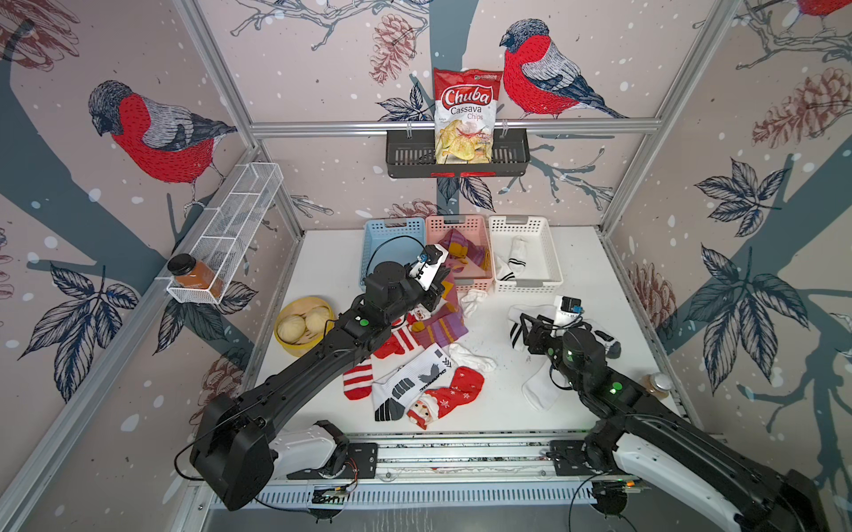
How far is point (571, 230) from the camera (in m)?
1.21
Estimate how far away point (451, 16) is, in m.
0.78
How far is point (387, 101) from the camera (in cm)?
93.0
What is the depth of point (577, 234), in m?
1.21
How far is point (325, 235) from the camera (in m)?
1.25
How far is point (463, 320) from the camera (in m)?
0.96
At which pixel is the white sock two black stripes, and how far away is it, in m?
(518, 260), 1.103 m
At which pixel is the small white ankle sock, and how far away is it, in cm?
(459, 356), 88.9 cm
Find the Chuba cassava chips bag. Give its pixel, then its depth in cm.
(467, 100), 86.3 cm
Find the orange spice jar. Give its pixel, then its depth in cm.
(188, 273), 60.5 cm
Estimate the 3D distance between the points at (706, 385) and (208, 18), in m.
1.51
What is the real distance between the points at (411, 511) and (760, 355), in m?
0.82
